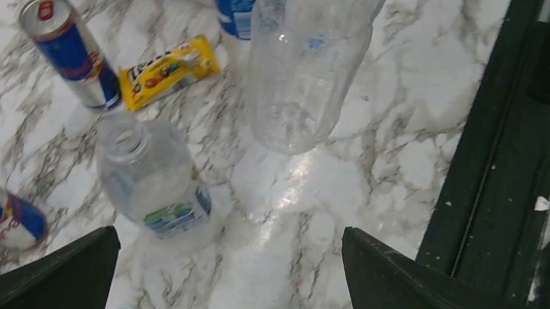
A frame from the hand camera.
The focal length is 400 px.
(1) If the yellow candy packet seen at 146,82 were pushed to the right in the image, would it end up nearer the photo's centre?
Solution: yes
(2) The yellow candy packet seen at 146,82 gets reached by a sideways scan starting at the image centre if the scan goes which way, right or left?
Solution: left
